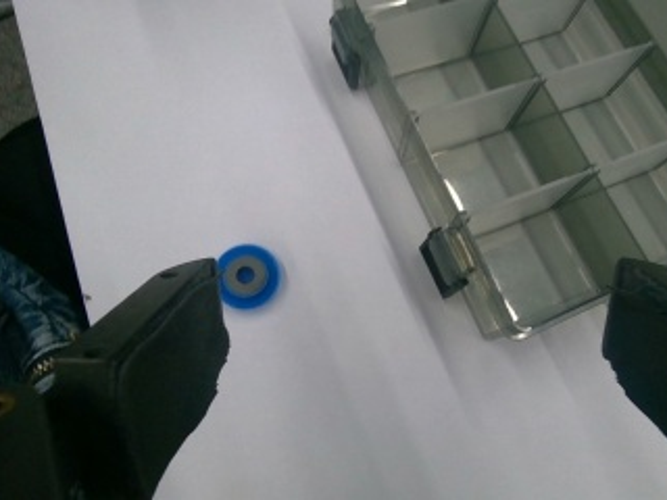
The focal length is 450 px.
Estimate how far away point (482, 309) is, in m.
0.19
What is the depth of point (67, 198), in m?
0.21
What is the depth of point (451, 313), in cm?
20.8
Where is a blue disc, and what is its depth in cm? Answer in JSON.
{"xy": [249, 265], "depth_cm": 19.8}
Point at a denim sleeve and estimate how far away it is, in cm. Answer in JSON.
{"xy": [3, 317], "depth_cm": 23.4}
